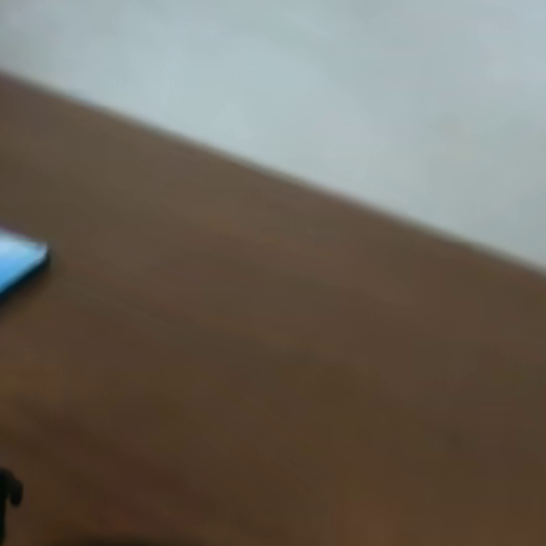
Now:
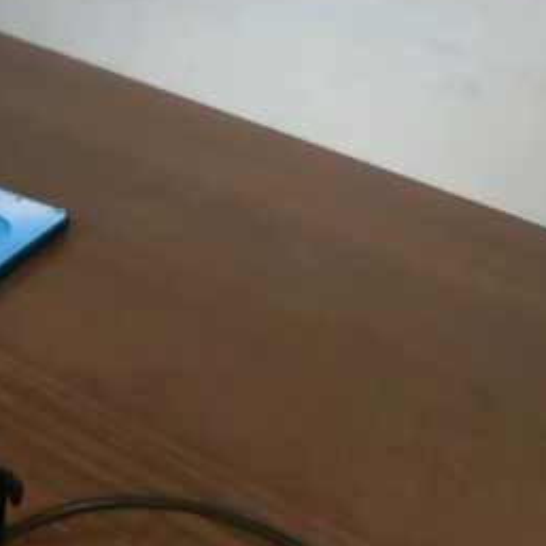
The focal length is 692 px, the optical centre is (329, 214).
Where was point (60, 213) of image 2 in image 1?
[41, 251]
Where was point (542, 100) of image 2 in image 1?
[520, 139]
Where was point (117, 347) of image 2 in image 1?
[96, 387]
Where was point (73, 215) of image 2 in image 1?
[54, 253]
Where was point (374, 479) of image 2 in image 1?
[351, 520]
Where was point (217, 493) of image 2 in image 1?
[193, 537]
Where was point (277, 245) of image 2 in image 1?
[258, 282]
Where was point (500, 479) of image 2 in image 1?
[475, 519]
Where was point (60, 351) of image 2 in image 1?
[39, 392]
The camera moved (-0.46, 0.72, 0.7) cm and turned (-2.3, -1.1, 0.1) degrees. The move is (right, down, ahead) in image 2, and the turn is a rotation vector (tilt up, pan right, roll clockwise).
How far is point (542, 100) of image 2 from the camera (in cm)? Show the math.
Same point in image 1: (520, 139)
Lens distortion: small
Corrected for the turn = (520, 139) rotated by (2.3, 1.1, -0.1) degrees = (535, 110)
Disparity in y = 110 − 100 = 10 px
Pixels from centre = 110 − 214 = -104 px
Depth = (focal length × move down − pixels from centre × move ahead) ÷ disparity = (692 × 0.72 − (-104) × 0.7) ÷ 10 = (498.24 − (-72.8)) ÷ 10 = 571.04 ÷ 10 = 57.1 cm
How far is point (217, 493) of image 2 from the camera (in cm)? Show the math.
Same point in image 1: (193, 537)
Lens distortion: small
Corrected for the turn = (193, 537) rotated by (2.3, 1.1, -0.1) degrees = (210, 503)
Disparity in y = 503 − 493 = 10 px
Pixels from centre = 503 − 214 = 289 px
Depth = (focal length × move down − pixels from centre × move ahead) ÷ disparity = (692 × 0.72 − 289 × 0.7) ÷ 10 = (498.24 − 202.3) ÷ 10 = 295.94 ÷ 10 = 29.6 cm
